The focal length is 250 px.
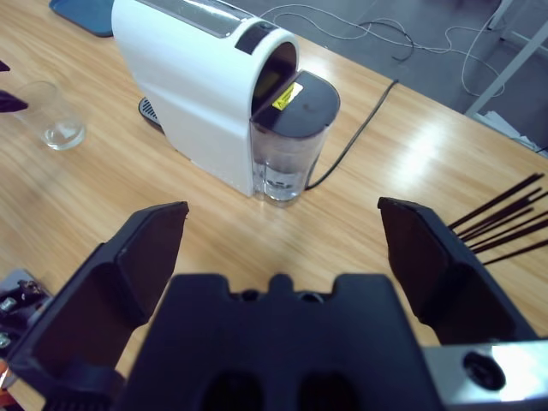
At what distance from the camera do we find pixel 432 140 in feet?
1.61

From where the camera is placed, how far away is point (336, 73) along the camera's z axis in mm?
552

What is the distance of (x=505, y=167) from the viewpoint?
47.7 centimetres

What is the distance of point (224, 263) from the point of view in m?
0.37

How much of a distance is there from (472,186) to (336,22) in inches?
80.98

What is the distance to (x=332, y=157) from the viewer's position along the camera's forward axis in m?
0.46

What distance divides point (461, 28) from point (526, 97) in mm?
799

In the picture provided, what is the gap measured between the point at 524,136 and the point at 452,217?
5.808 ft

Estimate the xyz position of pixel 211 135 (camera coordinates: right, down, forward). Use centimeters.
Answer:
(-8.8, -10.4, 32.3)

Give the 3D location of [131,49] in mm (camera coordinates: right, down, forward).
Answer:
(-169, -190, 284)

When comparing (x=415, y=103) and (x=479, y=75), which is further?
(x=479, y=75)

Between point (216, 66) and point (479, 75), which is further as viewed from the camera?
point (479, 75)

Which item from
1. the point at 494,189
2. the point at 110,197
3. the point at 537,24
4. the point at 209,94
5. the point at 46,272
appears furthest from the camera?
the point at 537,24

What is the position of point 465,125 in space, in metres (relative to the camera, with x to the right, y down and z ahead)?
(0.376, -0.187, 0.514)

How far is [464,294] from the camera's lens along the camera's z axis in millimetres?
71

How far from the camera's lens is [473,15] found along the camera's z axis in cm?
214.3

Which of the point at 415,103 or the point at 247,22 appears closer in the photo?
the point at 247,22

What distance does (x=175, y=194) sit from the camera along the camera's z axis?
0.41 meters

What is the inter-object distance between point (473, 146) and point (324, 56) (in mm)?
368

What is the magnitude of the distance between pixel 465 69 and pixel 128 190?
92.08 inches

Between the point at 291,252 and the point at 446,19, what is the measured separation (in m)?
2.78

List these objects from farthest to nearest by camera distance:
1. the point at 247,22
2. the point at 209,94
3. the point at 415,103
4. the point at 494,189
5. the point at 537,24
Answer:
the point at 537,24 > the point at 415,103 > the point at 494,189 > the point at 209,94 > the point at 247,22

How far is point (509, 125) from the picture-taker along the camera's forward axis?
157.6 cm
